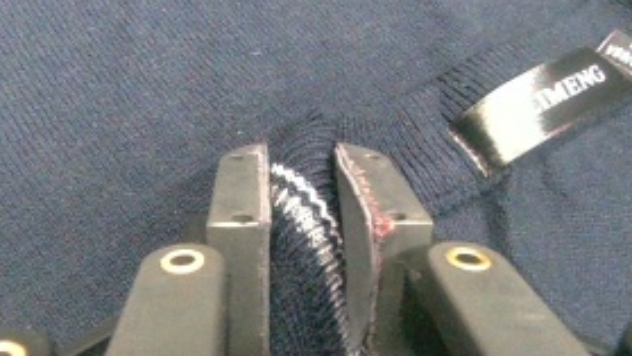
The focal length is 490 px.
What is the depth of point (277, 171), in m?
0.108
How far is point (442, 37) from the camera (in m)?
0.147
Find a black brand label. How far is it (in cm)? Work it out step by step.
Location: (583, 82)
Opposite edges: (539, 66), (572, 124)
Apparent size = sqrt((572 - 539)^2 + (124 - 66)^2) = 67 px
Real size ≈ 1.9 cm
Distance from the camera = focal length * real size / apparent size = 490 * 1.9 / 67 = 13.9 cm
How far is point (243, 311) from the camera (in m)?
0.083
